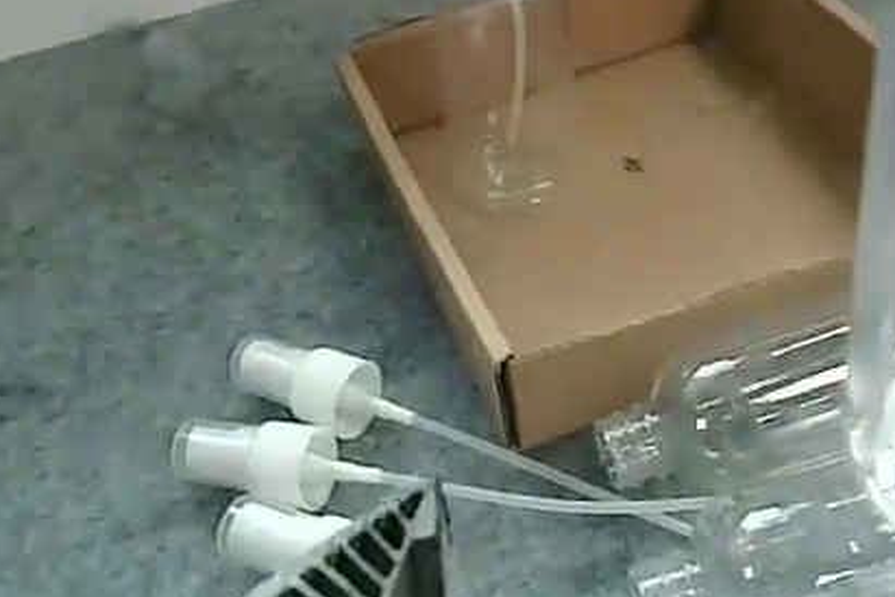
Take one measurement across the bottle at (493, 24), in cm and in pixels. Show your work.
Physical size ≈ 4.0 cm
Edges: (437, 28), (567, 20)
Apparent size = √((567 − 437)² + (28 − 20)²) = 130 px
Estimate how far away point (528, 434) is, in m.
0.27
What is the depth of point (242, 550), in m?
0.25
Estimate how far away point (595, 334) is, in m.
0.25
